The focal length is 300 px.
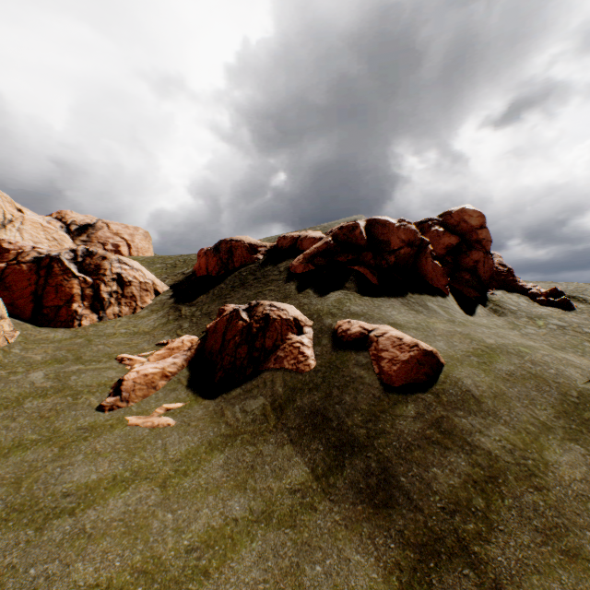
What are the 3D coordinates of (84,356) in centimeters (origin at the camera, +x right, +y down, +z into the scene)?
(-1183, 344, 1656)

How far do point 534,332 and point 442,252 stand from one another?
34.8ft

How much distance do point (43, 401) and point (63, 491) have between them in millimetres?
5613

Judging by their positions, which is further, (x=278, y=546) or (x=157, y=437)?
(x=157, y=437)

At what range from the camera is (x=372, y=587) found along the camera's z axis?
6.71 m

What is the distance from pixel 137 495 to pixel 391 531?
7331 millimetres

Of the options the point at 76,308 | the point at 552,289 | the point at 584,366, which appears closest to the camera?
the point at 584,366

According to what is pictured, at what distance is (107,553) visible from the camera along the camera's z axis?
736cm

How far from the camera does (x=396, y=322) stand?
1564cm

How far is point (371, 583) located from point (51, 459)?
415 inches

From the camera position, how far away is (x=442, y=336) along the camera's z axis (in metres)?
14.7

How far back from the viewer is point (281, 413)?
11586 millimetres

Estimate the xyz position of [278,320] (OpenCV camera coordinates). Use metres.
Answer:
(-0.84, 1.32, 15.33)

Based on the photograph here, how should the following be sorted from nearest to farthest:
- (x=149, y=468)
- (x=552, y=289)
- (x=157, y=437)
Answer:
(x=149, y=468), (x=157, y=437), (x=552, y=289)

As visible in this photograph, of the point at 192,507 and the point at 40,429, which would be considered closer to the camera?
the point at 192,507

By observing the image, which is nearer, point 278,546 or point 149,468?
point 278,546

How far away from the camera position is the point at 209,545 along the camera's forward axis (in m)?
7.63

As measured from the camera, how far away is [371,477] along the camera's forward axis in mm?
8766

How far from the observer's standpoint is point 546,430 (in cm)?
991

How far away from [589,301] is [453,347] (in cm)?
4346

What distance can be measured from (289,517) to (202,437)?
4456mm

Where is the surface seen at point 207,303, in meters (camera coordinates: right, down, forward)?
(-6.67, 0.67, 22.58)

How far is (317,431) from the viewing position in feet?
34.5
